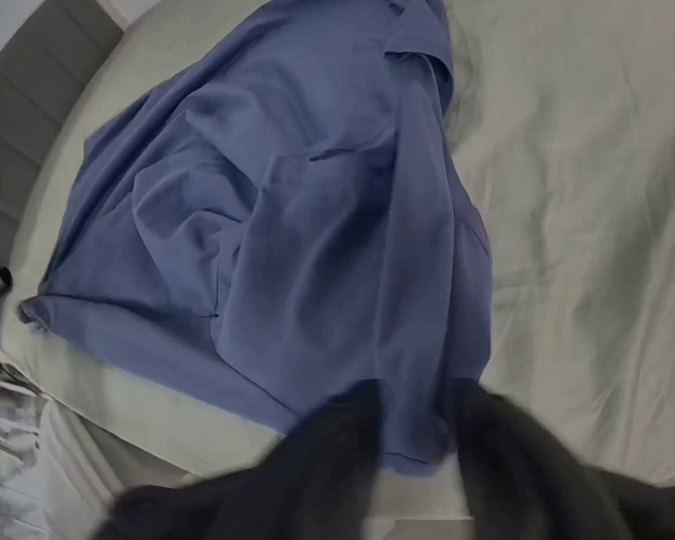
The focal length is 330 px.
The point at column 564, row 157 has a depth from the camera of 184 mm.
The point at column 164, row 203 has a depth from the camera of 277 mm.
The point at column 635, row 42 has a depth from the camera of 176 mm.
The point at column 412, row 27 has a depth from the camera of 240 mm.
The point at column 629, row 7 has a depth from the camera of 184 mm.
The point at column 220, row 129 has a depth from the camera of 291 mm.
